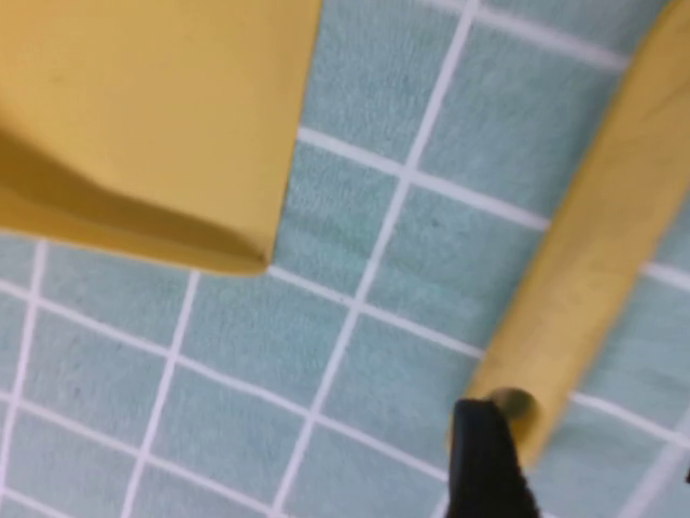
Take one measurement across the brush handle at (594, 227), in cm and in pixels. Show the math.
True size: about 2.3 cm
Edge pixels: (558, 209), (651, 255)
Size in pixels = sqrt((651 - 558)^2 + (255 - 209)^2) = 104 px
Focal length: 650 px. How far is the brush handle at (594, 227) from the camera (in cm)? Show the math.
Distance from the camera = focal length * true size / size in pixels = 650 * 2.3 / 104 = 14.4 cm
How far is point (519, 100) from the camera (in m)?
0.16
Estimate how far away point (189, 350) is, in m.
0.20
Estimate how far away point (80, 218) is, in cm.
19.3
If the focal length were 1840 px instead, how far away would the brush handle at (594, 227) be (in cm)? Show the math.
Distance from the camera = focal length * true size / size in pixels = 1840 * 2.3 / 104 = 40.7 cm
